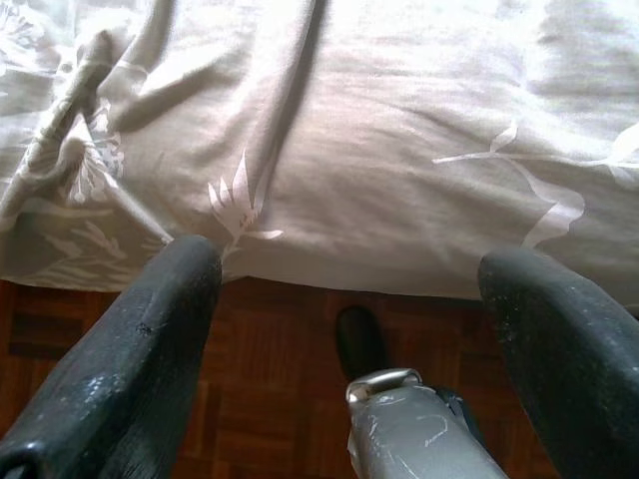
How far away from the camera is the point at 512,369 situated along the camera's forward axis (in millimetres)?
89

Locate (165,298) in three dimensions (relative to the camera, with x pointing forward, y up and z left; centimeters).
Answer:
(6.9, -1.0, 2.7)

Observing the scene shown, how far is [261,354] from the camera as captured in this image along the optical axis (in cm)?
70.8

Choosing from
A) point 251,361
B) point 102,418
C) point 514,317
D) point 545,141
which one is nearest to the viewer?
point 102,418

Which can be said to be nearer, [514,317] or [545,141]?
[514,317]

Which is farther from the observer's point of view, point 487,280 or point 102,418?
point 487,280

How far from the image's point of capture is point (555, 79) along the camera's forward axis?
0.765 feet

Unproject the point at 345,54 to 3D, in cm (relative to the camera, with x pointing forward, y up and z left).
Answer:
(24.2, 11.0, -1.4)

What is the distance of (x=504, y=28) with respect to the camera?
0.238m

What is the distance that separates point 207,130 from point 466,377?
2.035ft

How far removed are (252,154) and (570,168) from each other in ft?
0.606

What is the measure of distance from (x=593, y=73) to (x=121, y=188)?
291 mm

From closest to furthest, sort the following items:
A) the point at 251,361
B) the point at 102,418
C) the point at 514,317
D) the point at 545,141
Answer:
the point at 102,418, the point at 514,317, the point at 545,141, the point at 251,361

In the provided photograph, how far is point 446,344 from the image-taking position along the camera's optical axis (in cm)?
68.9

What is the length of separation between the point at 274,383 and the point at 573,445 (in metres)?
0.686

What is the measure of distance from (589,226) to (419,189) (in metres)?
0.102

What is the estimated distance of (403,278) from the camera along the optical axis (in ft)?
0.923

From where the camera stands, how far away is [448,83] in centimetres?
23.7

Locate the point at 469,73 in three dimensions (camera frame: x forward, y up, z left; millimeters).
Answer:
(237, 96, -86)

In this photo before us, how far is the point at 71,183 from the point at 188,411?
234mm

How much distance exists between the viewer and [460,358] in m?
0.686

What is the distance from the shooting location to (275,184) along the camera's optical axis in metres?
0.248

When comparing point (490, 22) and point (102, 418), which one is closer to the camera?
point (102, 418)
